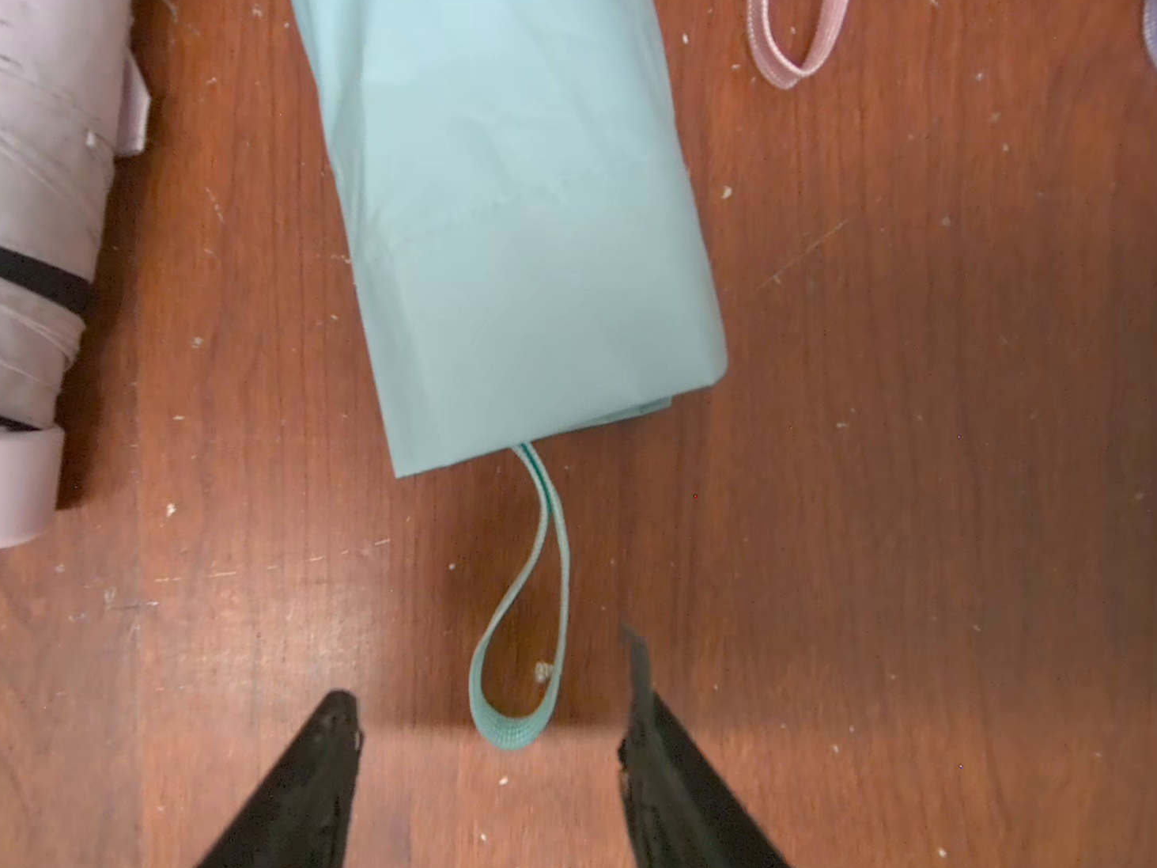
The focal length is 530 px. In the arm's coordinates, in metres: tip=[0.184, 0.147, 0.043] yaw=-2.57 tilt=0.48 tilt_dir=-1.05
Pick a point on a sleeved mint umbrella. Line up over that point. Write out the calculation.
Sleeved mint umbrella: pixel (501, 198)
Where the gripper would land: (500, 644)
Error right in the image ~ 0.000 m
Error up in the image ~ 0.090 m
Image right, in the arm's axes = (cos(yaw), sin(yaw)) = (cos(-2.57), sin(-2.57)) = (-0.841, -0.541)
Image up, in the arm's axes = (-sin(yaw), cos(yaw)) = (0.541, -0.841)
Move = error right * image right + error up * image up = 0.000 * (-0.841, -0.541) + 0.090 * (0.541, -0.841) = (0.049, -0.076) m
New position = tip + move = (0.184, 0.147) + (0.049, -0.076) = (0.233, 0.071) m
Length of the move = sqrt(0.049**2 + (-0.076)**2) = 0.090 m
Already lined up (within 0.02 m)? 0.090 >= 0.02, so no
